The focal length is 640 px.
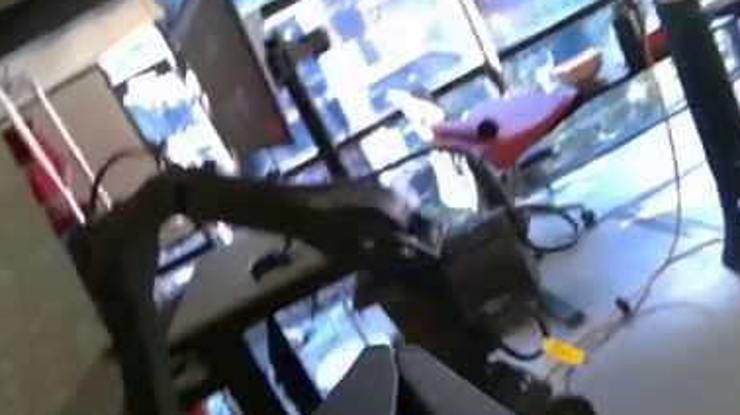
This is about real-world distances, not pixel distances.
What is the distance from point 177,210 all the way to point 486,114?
205.2cm

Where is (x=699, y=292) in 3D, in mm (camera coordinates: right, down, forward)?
(1153, 303, 2262)

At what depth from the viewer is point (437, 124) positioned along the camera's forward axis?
279.1 centimetres

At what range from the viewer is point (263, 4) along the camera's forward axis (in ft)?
11.524

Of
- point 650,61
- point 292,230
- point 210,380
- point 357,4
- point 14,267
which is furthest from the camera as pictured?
point 357,4

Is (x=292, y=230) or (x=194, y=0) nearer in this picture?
(x=292, y=230)

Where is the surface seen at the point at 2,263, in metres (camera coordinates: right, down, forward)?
(-1.236, 0.187, 2.060)

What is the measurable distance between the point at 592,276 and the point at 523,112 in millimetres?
801

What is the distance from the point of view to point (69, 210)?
7.114 ft

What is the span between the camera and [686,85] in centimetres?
215.1

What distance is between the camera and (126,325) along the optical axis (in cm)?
57.9

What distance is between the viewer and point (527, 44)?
374.3cm

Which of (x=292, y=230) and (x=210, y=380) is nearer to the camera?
(x=292, y=230)

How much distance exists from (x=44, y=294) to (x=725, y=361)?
2.179 meters

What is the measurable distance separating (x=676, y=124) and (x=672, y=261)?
4.475ft

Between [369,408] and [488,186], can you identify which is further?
[488,186]

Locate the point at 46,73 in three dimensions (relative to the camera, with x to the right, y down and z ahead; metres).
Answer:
(-1.628, -0.670, 3.163)

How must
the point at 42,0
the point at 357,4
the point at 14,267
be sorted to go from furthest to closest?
1. the point at 357,4
2. the point at 42,0
3. the point at 14,267

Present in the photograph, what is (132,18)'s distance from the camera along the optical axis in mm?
3254

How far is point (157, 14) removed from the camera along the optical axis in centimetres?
329.3

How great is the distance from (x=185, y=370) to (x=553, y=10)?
10.810 feet

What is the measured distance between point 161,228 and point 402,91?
3.023 m

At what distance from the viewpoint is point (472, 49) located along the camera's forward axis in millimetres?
3706
